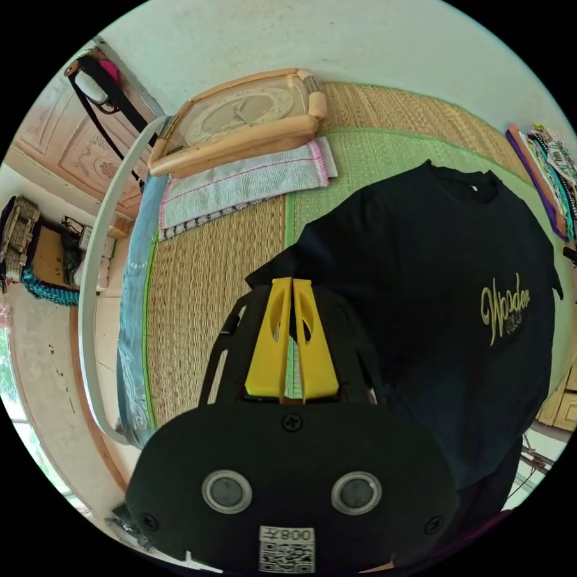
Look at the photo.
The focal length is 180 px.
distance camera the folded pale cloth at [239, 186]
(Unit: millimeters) 349
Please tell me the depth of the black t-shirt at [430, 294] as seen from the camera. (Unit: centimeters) 27.2
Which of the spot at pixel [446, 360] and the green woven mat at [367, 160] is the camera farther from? green woven mat at [367, 160]
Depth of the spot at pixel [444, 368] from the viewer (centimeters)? 24.6
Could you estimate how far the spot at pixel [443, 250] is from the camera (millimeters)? 276
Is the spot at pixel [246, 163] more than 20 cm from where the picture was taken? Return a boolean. true
